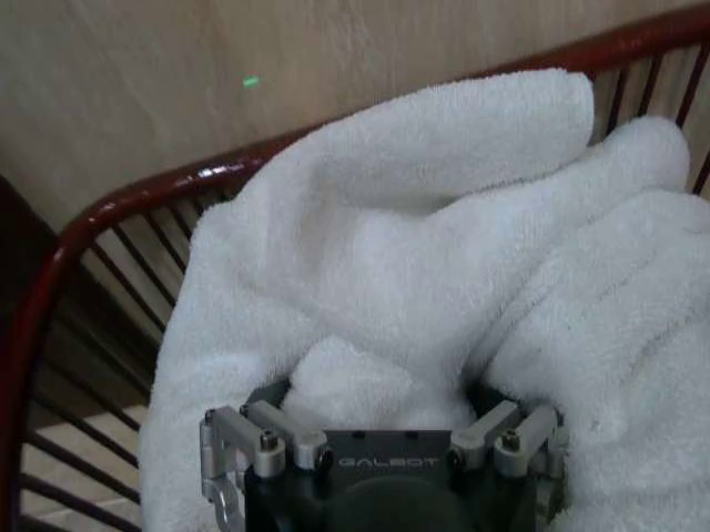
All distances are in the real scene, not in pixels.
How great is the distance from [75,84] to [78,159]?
0.039m

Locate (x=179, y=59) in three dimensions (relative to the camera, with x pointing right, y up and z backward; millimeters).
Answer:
(-98, 87, -193)

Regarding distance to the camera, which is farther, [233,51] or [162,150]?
[162,150]

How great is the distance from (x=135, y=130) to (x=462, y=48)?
19.2 cm

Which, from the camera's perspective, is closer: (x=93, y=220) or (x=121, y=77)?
(x=121, y=77)

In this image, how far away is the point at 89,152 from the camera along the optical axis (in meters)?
0.219

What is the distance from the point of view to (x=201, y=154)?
0.733ft

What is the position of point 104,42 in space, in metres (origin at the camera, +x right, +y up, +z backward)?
(-0.135, 0.091, -0.188)

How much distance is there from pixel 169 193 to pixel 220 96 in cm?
5.8

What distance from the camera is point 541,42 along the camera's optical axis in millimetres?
189

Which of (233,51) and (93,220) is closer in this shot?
(233,51)

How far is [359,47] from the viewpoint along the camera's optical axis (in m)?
0.193

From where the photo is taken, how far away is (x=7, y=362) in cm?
18.4

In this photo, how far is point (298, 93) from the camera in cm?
20.5

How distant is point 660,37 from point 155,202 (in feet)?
0.936

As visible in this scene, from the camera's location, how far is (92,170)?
22.6 cm

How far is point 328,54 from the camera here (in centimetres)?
19.4
